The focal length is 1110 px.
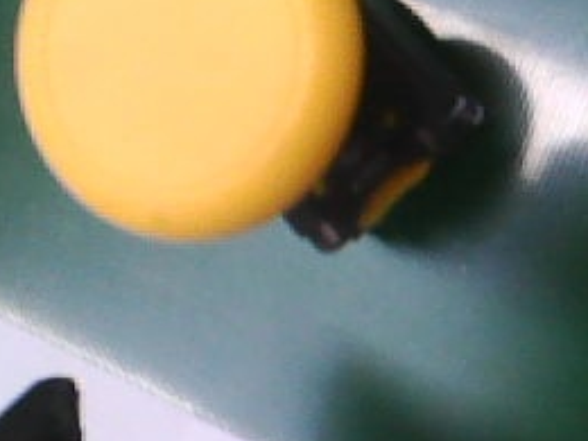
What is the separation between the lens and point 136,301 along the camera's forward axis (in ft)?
0.661

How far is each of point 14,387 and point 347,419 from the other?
0.414 feet

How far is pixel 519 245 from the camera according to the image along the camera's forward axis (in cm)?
18.0

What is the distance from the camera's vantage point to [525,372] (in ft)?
0.593

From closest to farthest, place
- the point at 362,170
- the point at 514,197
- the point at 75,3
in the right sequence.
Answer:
1. the point at 75,3
2. the point at 362,170
3. the point at 514,197

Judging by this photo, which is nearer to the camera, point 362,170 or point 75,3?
point 75,3

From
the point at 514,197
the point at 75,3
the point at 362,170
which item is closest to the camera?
the point at 75,3

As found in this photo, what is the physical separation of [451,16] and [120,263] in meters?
0.073

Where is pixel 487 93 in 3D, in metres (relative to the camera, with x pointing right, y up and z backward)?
(0.032, 0.021, -0.181)

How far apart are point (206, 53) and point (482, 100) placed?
81mm

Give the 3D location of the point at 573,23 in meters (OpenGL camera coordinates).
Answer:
(0.045, 0.032, -0.177)

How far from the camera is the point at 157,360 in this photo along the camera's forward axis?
7.91 inches

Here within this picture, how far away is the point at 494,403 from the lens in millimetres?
182

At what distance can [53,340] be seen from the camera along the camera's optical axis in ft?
0.683

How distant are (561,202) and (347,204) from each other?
52mm

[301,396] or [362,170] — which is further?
[301,396]

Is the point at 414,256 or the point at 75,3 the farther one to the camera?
the point at 414,256

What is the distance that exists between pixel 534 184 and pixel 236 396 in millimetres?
63

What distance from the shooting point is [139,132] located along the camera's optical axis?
4.49 inches

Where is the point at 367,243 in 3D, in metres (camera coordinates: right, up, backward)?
(0.012, -0.004, -0.188)

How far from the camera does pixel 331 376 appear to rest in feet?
0.626

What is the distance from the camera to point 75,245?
205 mm
